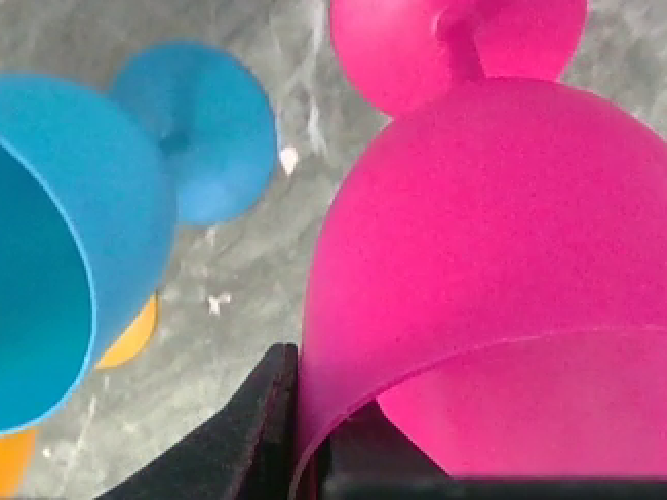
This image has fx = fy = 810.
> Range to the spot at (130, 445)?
It's roughly 39.1 cm from the lens.
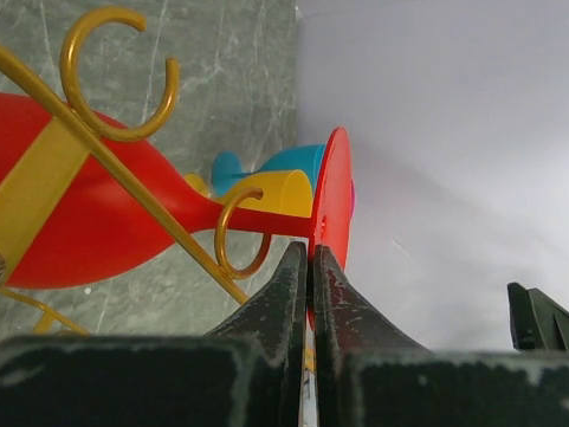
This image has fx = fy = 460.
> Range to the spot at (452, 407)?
It's roughly 3.5 cm from the lens.
